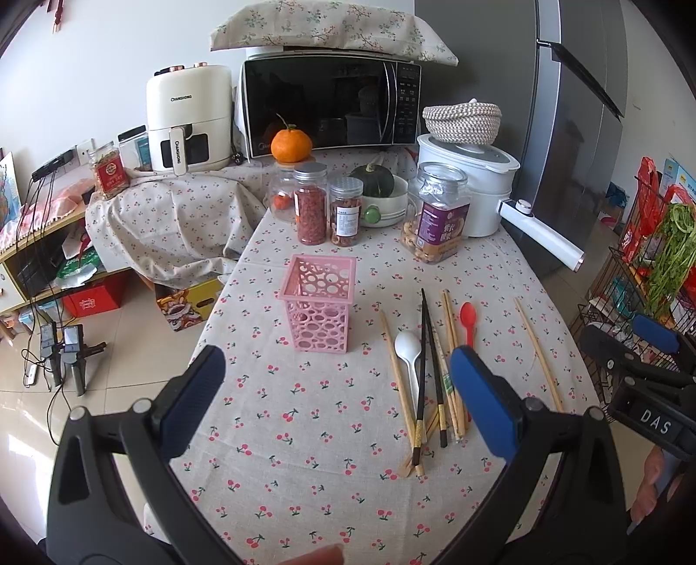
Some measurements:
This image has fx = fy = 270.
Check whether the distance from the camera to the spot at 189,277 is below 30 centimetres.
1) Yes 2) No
2
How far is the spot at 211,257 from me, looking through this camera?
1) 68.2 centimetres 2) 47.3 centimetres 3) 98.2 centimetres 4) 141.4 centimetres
1
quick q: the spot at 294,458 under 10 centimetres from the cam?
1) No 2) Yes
1
